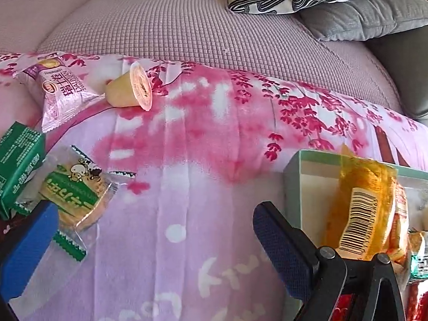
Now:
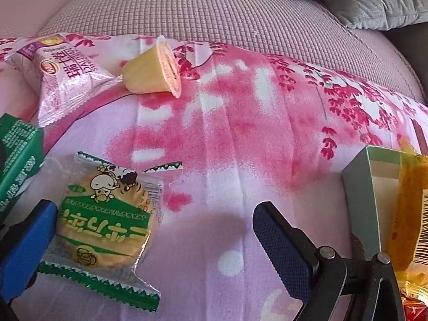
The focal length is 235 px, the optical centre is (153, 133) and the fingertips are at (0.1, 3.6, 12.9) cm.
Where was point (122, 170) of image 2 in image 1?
[93, 165]
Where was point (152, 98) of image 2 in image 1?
[128, 111]
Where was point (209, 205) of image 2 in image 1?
[163, 191]
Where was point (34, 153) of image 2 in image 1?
[39, 151]
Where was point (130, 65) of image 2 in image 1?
[112, 84]
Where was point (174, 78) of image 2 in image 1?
[144, 96]
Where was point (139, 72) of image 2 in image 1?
[118, 91]
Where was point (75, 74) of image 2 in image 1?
[69, 93]
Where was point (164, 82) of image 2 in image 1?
[135, 99]
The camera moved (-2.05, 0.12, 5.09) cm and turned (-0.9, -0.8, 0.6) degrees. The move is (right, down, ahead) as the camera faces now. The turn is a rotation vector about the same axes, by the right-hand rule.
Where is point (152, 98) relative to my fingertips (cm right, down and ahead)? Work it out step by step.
Match in image 1: (128, 111)
Lens distortion: small
With the camera's turn undone = (128, 111) rotated by (0.9, 0.8, -0.6) degrees = (131, 108)
Shift in x = 131 - 152 = -21 px
Pixels from centre = 131 - 153 = -22 px
Depth = (focal length × move right - pixels from centre × move ahead) / shift = (235 × (-2.05) - (-22) × 5.09) / (-21) = (-481.75 - (-111.98)) / (-21) = -369.77 / (-21) = 17.6 cm
Right of the camera = (x - centre x) × depth / focal length = (152 - 153) × 17.6 / 235 = -0.1 cm
Down from the camera = (y - centre y) × depth / focal length = (98 - 133) × 17.6 / 235 = -2.6 cm
Offset = (right, down, depth) - fingertips = (-0.1, -2.6, 17.6) - (0.1, 3.6, 12.9) = (-0.2, -6.2, 4.7) cm
Is that point where the fingertips would close? no
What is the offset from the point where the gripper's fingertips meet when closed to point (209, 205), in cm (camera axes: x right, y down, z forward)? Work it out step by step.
Match in image 1: (163, 191)
Lens distortion: too large to triangulate
Estimated depth ≈ 12.1 cm
Right of the camera ≈ 3.0 cm
Down from the camera ≈ 3.9 cm
Offset = (right, down, depth) - fingertips = (3.0, 3.9, 12.1) - (0.1, 3.6, 12.9) = (2.9, 0.3, -0.8) cm
Is that point where the fingertips would close? maybe
